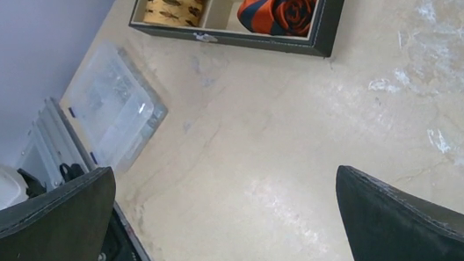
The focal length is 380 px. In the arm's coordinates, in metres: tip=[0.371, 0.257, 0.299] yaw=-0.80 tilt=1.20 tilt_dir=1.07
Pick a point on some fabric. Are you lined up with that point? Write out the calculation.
Fabric: pixel (277, 8)
Spot straight below the gripper: (405, 195)
Error right in the picture ≈ -0.081 m
Error up in the picture ≈ 0.194 m
Picture right, in the arm's axes = (cos(yaw), sin(yaw)) = (cos(-0.80), sin(-0.80)) = (0.697, -0.717)
Picture up, in the arm's axes = (-sin(yaw), cos(yaw)) = (0.717, 0.697)
Move = error right · picture right + error up · picture up = -0.081 · (0.697, -0.717) + 0.194 · (0.717, 0.697) = (0.083, 0.193) m
Goal = tip + move = (0.371, 0.257) + (0.083, 0.193) = (0.454, 0.450) m
Length of the move = √(0.083² + 0.193²) = 0.210 m
Lined up (within 0.02 m)? 0.210 ≥ 0.02, so no
